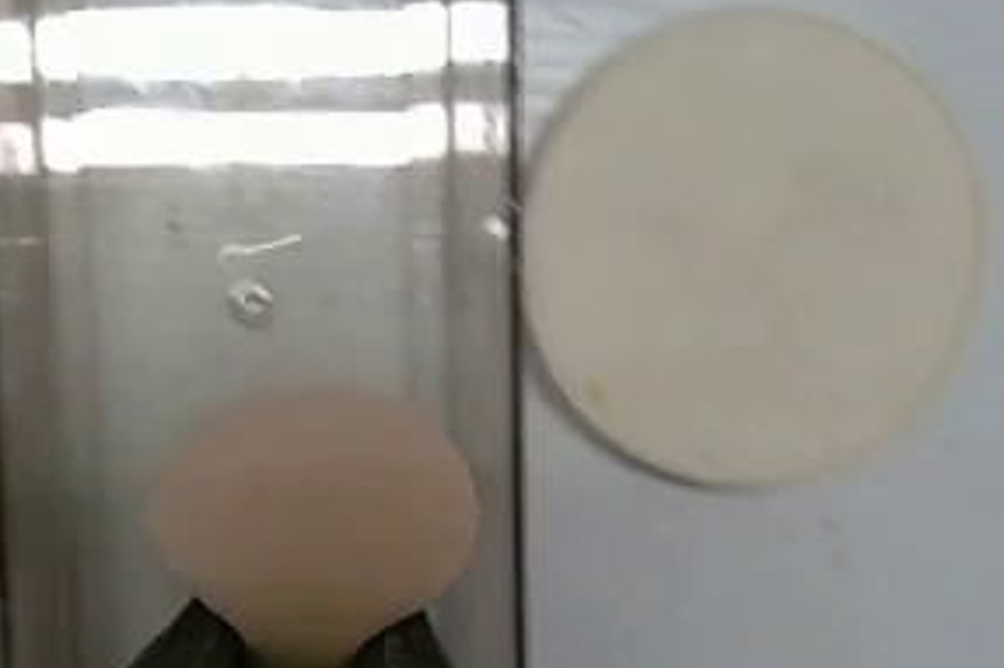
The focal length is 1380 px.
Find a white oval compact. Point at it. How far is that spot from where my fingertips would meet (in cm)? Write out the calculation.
Where the fingertips would meet: pixel (309, 626), depth ~ 14.9 cm
White oval compact: pixel (753, 215), depth ~ 24.8 cm
Forward = object depth - fingertip depth = 24.8 - 14.9 = 9.9 cm
Right of the fingertips ~ 7.7 cm
Down from the fingertips ~ -6.3 cm
Distance = sqrt(forward**2 + right**2 + down**2) = sqrt(9.9**2 + 7.7**2 + (-6.3)**2) = 14.0 cm
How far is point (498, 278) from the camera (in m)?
0.256
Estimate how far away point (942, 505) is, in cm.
27.1
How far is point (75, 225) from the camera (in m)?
0.251
